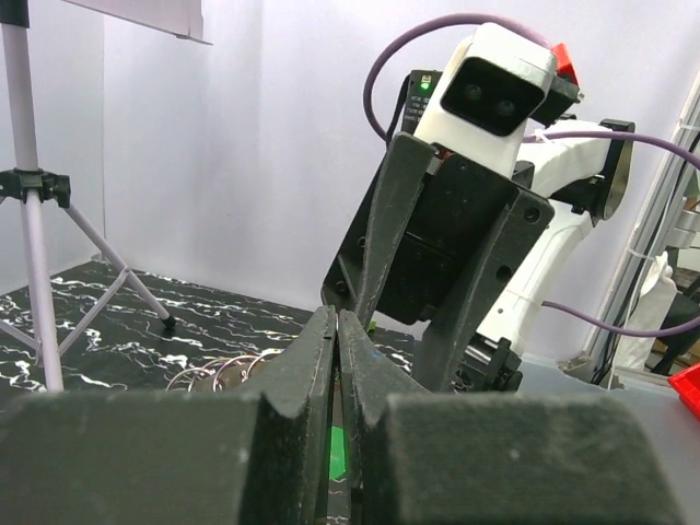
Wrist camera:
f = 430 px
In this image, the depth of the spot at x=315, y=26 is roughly 707 mm.
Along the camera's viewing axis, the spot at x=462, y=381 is 528 mm out.
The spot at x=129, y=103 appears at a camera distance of 835 mm.
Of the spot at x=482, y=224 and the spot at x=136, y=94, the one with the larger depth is the spot at x=136, y=94.
